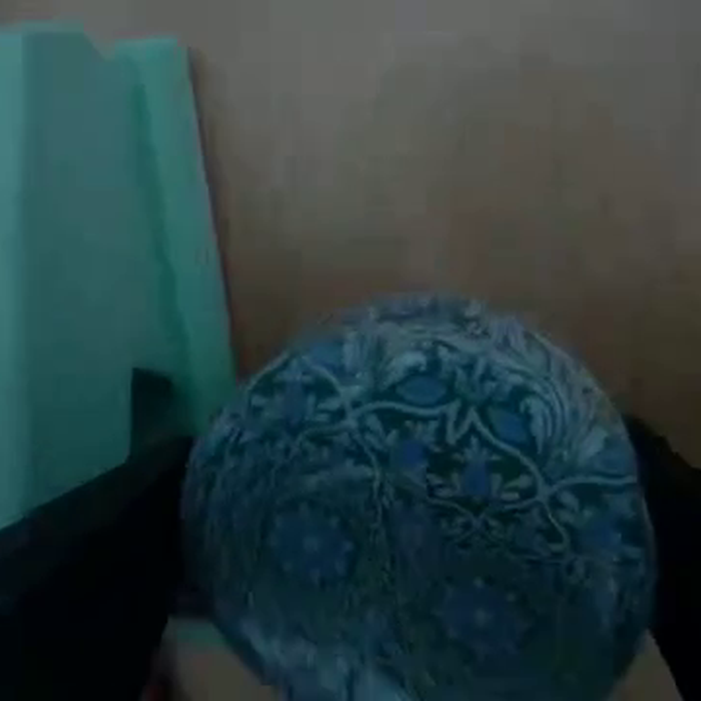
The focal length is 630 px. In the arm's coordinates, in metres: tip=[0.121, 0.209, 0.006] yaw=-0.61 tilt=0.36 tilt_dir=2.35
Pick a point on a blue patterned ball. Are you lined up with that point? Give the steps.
Blue patterned ball: pixel (415, 493)
Going straight down, the gripper lands at: (397, 460)
Error right in the image: about 0.010 m
Error up in the image: about 0.013 m (as if seen from straight overhead; perspective puts the point's pixel below the landing spot)
Image right, in the arm's axes = (cos(yaw), sin(yaw)) = (cos(-0.61), sin(-0.61)) = (0.820, -0.573)
Image up, in the arm's axes = (-sin(yaw), cos(yaw)) = (0.573, 0.820)
Move = error right * image right + error up * image up = 0.010 * (0.820, -0.573) + 0.013 * (0.573, 0.820) = (0.016, 0.005) m
New position = tip + move = (0.121, 0.209) + (0.016, 0.005) = (0.137, 0.214) m
Length of the move = sqrt(0.016^2 + 0.005^2) = 0.017 m
Lined up (within 0.02 m)? 0.017 < 0.02, so yes
